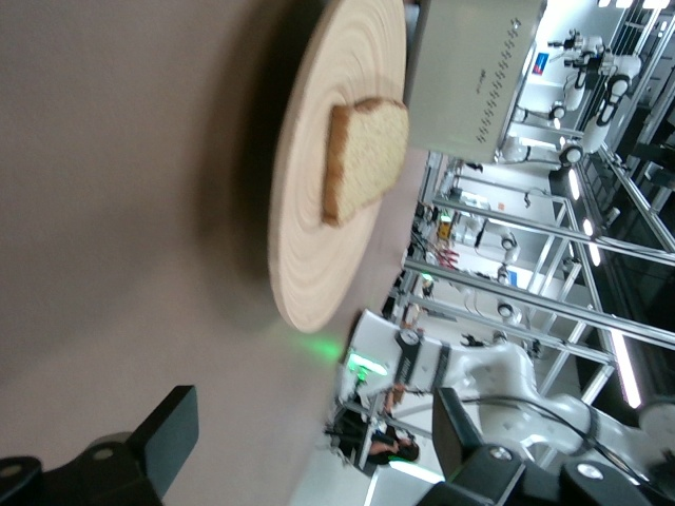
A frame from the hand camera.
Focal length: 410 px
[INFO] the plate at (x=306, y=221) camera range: 36.6 centimeters
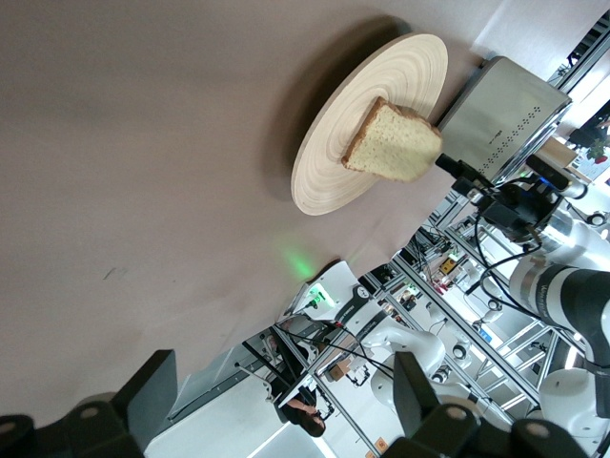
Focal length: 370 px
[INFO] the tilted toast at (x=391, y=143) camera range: 60.3 centimeters
